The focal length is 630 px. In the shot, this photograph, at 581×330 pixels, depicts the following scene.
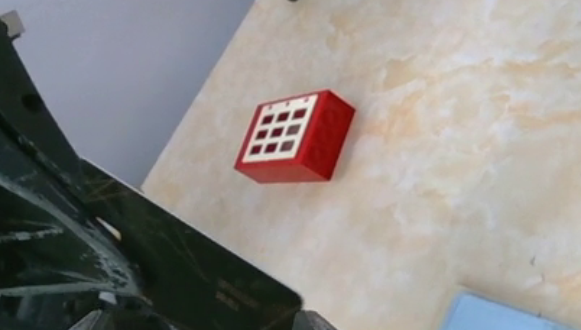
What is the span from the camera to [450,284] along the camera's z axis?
362 millimetres

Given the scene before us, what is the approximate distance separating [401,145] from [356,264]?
3.53 inches

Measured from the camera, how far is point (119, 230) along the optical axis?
0.200m

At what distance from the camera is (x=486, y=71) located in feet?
1.395

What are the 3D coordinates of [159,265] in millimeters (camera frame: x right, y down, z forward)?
(-42, 32, 194)

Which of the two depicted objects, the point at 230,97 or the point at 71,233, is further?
the point at 230,97

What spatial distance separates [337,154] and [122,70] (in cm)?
38.7

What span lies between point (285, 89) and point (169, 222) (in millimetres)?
423

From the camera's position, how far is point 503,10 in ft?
1.445

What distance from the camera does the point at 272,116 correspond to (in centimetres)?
53.6

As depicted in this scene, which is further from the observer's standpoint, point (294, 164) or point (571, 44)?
point (294, 164)

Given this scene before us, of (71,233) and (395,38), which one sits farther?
(395,38)

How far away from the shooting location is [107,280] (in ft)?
0.666

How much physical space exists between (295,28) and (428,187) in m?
0.298

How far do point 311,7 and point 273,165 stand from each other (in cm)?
21.4

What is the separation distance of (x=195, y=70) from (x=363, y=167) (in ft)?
1.336

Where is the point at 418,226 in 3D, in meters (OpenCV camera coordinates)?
(0.079, 0.039, 0.401)

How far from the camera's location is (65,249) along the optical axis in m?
0.210

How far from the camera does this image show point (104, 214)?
203 mm

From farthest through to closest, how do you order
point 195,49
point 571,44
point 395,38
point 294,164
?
1. point 195,49
2. point 395,38
3. point 294,164
4. point 571,44

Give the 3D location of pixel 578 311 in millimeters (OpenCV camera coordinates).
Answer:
(134, 69, 301)

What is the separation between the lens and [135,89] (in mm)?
791

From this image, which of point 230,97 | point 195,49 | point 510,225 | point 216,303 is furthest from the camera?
point 195,49
